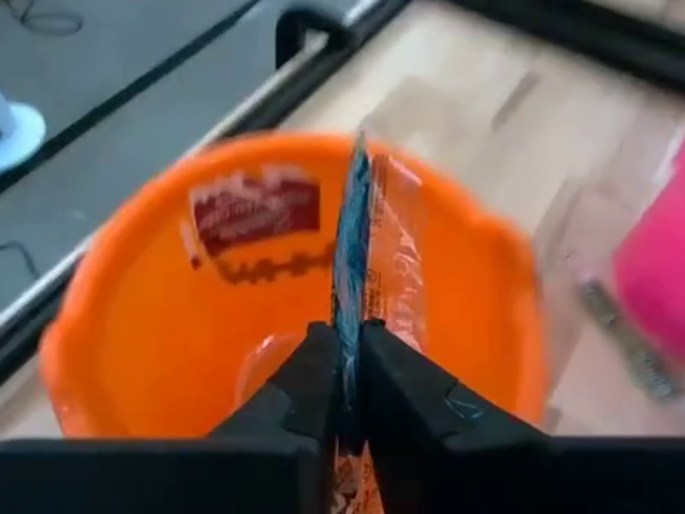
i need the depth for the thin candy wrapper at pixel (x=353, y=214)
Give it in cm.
11.3
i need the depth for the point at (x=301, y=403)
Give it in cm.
6.7
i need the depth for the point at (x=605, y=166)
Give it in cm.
38.7
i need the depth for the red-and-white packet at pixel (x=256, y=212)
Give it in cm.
22.0
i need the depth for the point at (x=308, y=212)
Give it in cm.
22.8
